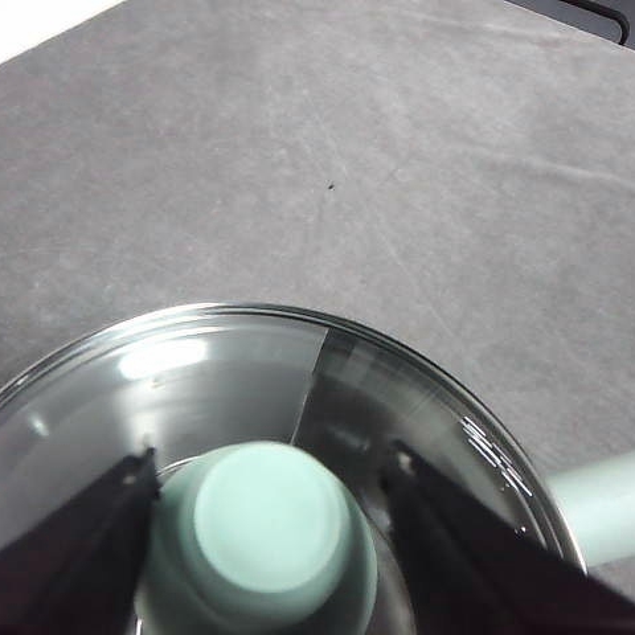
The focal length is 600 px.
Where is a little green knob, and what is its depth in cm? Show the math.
Location: (267, 531)
Opposite edges: (150, 538), (373, 538)
Size in the image = 373 - 150 = 223 px
True size ≈ 4.2 cm
Depth = focal length × true size / size in the image = 600 × 4.2 / 223 = 11.3 cm
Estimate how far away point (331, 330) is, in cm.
18.4
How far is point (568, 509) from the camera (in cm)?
18.4
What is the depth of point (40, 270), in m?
0.366
